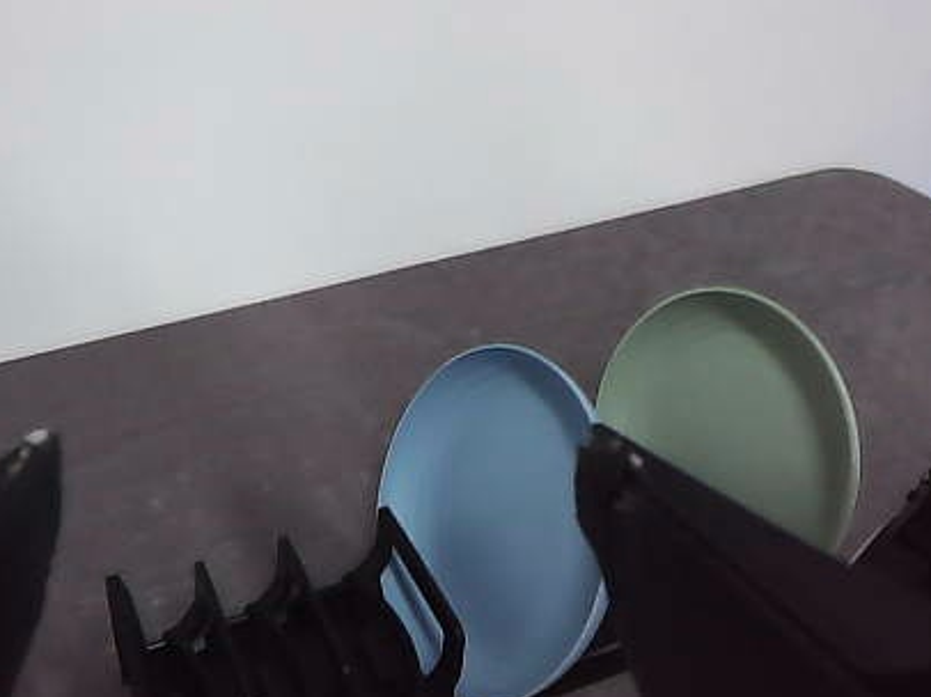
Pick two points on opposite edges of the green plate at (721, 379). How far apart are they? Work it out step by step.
Real size ≈ 16.6 cm
Edges: (631, 330), (858, 460)
Apparent size = sqrt((858 - 631)^2 + (460 - 330)^2) = 262 px
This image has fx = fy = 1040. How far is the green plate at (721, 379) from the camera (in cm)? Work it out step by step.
Distance from the camera = focal length * real size / apparent size = 1040 * 16.6 / 262 = 65.9 cm
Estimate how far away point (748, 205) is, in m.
1.116
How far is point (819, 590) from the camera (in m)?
0.089
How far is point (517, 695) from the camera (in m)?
0.550
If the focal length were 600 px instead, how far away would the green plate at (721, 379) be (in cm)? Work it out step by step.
Distance from the camera = focal length * real size / apparent size = 600 * 16.6 / 262 = 38.0 cm
